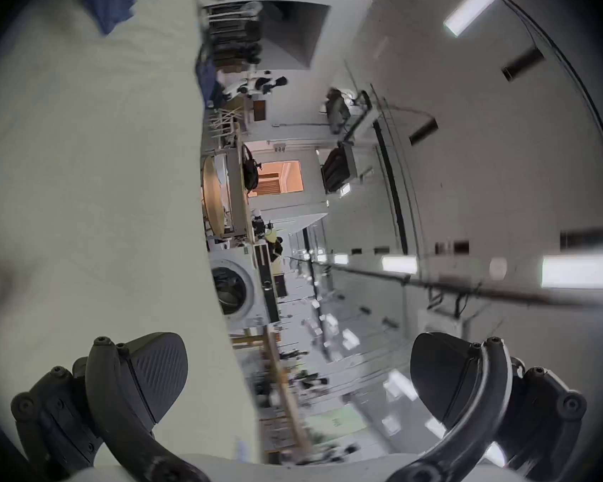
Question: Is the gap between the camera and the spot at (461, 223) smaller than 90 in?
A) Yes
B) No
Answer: B

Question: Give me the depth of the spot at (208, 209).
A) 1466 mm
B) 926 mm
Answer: A

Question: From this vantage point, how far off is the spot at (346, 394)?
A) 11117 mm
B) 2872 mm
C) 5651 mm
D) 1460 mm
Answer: C

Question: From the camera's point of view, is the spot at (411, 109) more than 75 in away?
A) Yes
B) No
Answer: A

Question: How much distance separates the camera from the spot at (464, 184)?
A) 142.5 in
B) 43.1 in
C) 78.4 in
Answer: A

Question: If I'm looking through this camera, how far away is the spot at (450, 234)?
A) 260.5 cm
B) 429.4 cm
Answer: B

